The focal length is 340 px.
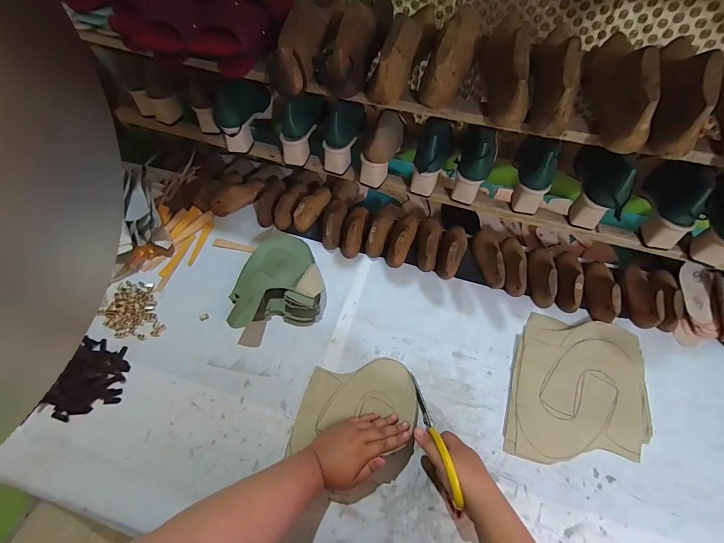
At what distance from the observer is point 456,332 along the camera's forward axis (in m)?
0.65

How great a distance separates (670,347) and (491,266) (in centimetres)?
35.0

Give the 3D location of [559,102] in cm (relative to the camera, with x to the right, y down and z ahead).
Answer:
(25.6, -21.9, 43.5)

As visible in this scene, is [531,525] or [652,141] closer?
[652,141]

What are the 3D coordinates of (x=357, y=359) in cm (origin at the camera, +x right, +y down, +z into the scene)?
(-0.9, 16.7, 63.6)

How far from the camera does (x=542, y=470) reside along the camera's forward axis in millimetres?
535

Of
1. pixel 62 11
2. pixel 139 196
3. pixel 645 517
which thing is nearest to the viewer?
pixel 645 517

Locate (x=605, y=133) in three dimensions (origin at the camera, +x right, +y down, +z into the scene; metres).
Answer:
(0.340, -0.193, 0.468)

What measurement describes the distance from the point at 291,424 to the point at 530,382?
42.6cm

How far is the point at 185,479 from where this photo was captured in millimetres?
536

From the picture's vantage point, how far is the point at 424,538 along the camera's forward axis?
0.50m

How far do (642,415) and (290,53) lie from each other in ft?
2.67

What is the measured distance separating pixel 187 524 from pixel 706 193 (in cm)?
82.4

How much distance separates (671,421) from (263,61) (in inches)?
36.16

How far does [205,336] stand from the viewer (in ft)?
2.18

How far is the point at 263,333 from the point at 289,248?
7.23 inches

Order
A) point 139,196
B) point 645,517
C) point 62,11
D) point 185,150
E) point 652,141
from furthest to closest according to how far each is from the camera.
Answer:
point 185,150 > point 139,196 > point 62,11 > point 645,517 > point 652,141

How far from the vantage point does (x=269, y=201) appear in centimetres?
77.9

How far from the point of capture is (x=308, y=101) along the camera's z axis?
2.145 ft

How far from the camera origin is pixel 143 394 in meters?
0.61

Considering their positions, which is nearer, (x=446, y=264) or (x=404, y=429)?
(x=404, y=429)

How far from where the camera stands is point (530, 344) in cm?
62.7
